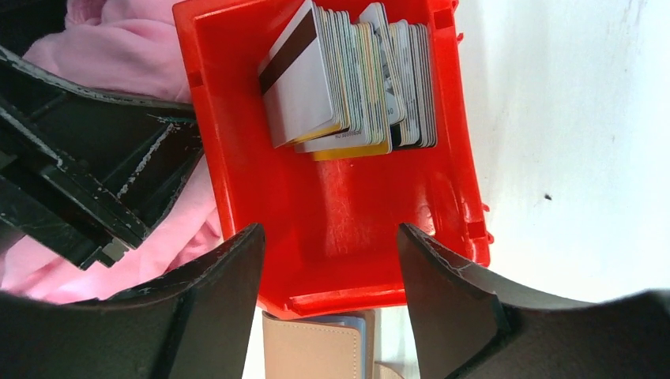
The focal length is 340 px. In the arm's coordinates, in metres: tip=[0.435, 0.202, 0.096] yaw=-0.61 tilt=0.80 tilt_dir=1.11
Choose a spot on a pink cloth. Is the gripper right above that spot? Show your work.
Pink cloth: at (112, 53)
Where the gripper would land: (349, 203)
Offset right in the picture: about -0.114 m
Offset up in the picture: about 0.083 m
Picture right, in the arm's axes = (cos(yaw), sin(yaw)) = (cos(-0.61), sin(-0.61)) = (0.820, -0.573)
Picture up, in the arm's axes = (-sin(yaw), cos(yaw)) = (0.573, 0.820)
Move = offset right * picture right + offset up * picture up = -0.114 * (0.820, -0.573) + 0.083 * (0.573, 0.820) = (-0.046, 0.133) m
New position = tip + move = (0.435, 0.202) + (-0.046, 0.133) = (0.389, 0.335) m
Distance to move = sqrt((-0.046)^2 + 0.133^2) = 0.141 m
Lined up (within 0.02 m)? 0.141 >= 0.02, so no
